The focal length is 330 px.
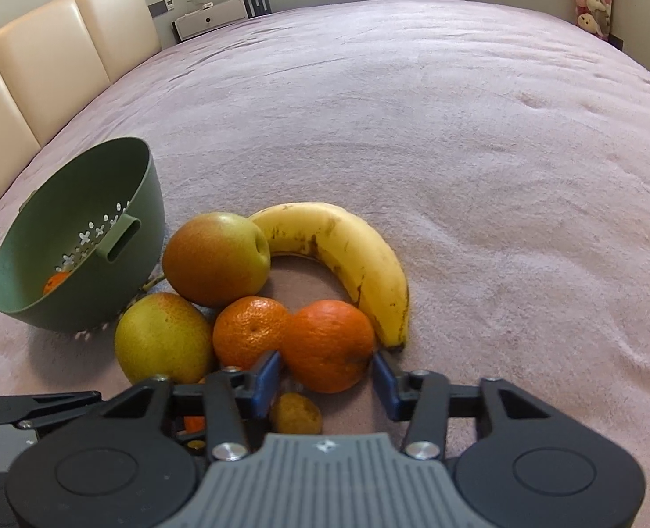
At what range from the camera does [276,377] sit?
0.412ft

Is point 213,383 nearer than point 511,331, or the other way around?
point 213,383

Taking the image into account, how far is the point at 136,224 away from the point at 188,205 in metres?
0.122

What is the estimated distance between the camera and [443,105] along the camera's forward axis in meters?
0.330

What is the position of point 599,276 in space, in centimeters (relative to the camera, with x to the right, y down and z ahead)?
(18.6, 0.6, 16.6)

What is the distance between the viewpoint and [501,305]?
17.3 cm

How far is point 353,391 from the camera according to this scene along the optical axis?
0.537 feet

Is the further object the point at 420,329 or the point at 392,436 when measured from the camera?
the point at 420,329

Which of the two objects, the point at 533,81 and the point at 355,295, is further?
the point at 533,81

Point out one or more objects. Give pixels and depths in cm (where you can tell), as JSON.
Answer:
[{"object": "colander", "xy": [81, 243], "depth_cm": 29.7}, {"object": "cream headboard", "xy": [46, 72]}, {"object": "reddish pear", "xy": [214, 257], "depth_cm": 17.3}]

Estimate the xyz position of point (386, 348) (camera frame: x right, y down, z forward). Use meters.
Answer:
(0.033, 0.045, 0.172)

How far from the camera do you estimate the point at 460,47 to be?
482mm

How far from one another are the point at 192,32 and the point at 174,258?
1.983m

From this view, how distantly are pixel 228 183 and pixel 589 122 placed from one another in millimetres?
431

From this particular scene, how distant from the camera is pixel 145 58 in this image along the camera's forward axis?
1182 millimetres

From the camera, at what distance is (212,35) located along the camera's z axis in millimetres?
1119

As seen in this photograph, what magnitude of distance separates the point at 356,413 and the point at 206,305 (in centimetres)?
10.5

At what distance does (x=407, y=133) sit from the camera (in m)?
0.300
